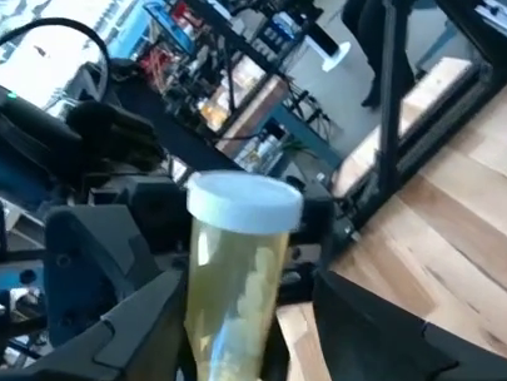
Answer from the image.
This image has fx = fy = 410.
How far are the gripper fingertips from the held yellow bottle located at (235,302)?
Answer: 1.1 centimetres
